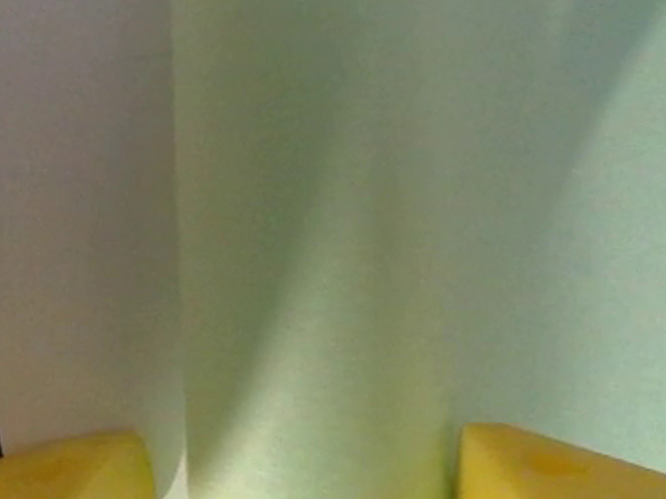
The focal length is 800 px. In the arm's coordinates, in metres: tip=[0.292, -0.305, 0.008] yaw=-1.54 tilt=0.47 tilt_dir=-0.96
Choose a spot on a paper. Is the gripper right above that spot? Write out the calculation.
Paper: at (443, 145)
Going straight down, the gripper lands at: (290, 459)
Offset right in the image: about 0.018 m
Offset up in the image: about 0.036 m
Image right, in the arm's axes = (cos(yaw), sin(yaw)) = (cos(-1.54), sin(-1.54)) = (0.031, -1.000)
Image up, in the arm's axes = (-sin(yaw), cos(yaw)) = (1.000, 0.031)
Move = offset right * image right + offset up * image up = 0.018 * (0.031, -1.000) + 0.036 * (1.000, 0.031) = (0.037, -0.017) m
Target = tip + move = (0.292, -0.305) + (0.037, -0.017) = (0.329, -0.322) m
Distance to move = sqrt(0.037^2 + (-0.017)^2) = 0.041 m
Lined up (within 0.02 m)? 0.041 >= 0.02, so no
